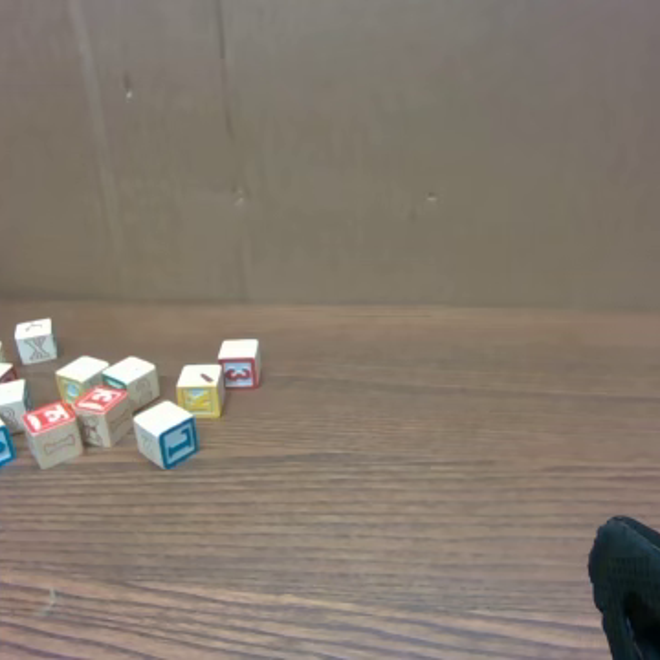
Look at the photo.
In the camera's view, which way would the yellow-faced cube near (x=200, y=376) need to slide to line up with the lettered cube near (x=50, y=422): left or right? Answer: Left
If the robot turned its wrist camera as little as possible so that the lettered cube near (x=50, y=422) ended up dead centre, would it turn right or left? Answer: Left
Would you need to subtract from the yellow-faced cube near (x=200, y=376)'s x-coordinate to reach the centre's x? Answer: No
